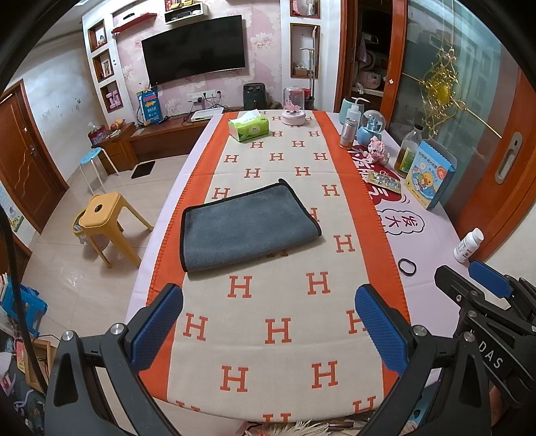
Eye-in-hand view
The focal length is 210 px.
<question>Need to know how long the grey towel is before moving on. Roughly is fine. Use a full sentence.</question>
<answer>Based on the photo, the length of the grey towel is estimated at 297 millimetres.</answer>
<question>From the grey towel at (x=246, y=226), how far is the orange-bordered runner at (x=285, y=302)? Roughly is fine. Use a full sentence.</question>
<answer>From the grey towel to the orange-bordered runner it is 187 millimetres.</answer>
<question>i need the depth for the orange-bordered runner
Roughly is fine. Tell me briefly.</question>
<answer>The depth of the orange-bordered runner is 360 millimetres.</answer>
